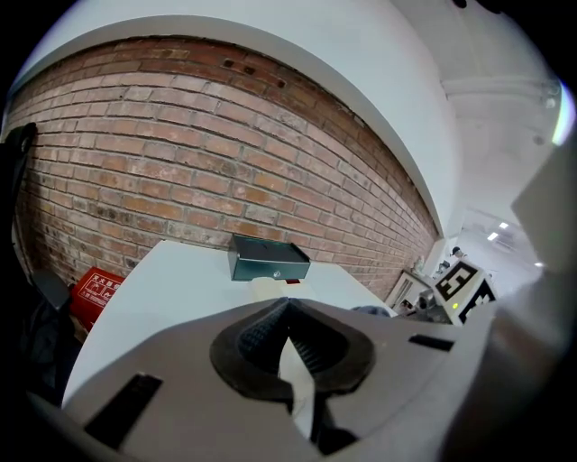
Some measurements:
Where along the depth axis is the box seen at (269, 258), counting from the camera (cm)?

Maybe 37.6 centimeters.

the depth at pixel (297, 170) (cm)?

Looks like 46.3 centimeters.

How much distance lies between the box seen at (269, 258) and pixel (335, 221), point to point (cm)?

37.8 centimeters or so.

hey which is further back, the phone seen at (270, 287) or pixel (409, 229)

Pixel (409, 229) is further away.

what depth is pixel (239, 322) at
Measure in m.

It's 0.066 meters away.

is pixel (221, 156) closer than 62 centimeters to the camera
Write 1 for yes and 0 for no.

1

